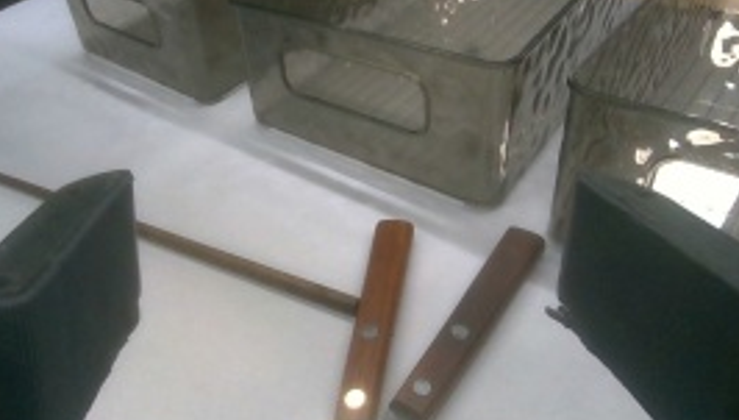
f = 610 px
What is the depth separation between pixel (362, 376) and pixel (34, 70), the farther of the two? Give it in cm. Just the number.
19.8
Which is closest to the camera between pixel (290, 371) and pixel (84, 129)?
pixel (290, 371)
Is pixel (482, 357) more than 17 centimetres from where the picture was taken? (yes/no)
yes
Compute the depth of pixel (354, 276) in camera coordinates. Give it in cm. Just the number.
25.8
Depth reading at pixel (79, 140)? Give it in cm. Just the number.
34.3
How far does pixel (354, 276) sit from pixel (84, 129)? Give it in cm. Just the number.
20.6
